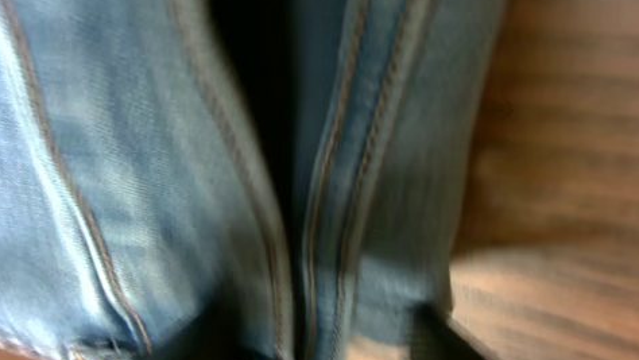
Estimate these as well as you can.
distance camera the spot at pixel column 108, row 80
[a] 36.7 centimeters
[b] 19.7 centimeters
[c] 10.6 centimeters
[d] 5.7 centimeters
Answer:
[c] 10.6 centimeters
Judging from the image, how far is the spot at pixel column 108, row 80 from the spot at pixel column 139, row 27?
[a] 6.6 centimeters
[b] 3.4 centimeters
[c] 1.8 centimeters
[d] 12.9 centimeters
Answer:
[c] 1.8 centimeters
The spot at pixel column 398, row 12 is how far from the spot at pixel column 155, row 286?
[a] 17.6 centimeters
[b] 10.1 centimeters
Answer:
[b] 10.1 centimeters
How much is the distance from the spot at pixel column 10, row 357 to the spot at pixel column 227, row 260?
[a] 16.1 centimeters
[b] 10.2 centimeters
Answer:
[a] 16.1 centimeters
